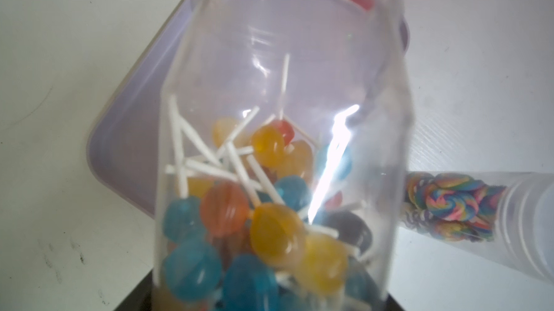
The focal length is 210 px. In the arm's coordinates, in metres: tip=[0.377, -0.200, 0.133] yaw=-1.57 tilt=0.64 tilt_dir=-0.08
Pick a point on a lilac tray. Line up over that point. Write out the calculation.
Lilac tray: pixel (123, 138)
Going straight down, the gripper lands at: (253, 220)
Error right in the picture ≈ -0.131 m
Error up in the picture ≈ 0.075 m
Picture right, in the arm's axes = (cos(yaw), sin(yaw)) = (cos(-1.57), sin(-1.57)) = (0.001, -1.000)
Picture up, in the arm's axes = (-sin(yaw), cos(yaw)) = (1.000, 0.001)
Move = error right × picture right + error up × picture up = -0.131 × (0.001, -1.000) + 0.075 × (1.000, 0.001) = (0.075, 0.131) m
Target = tip + move = (0.377, -0.200) + (0.075, 0.131) = (0.452, -0.069) m
Length of the move = √(0.075² + 0.131²) = 0.151 m
Already lined up (within 0.02 m)? 0.151 ≥ 0.02, so no
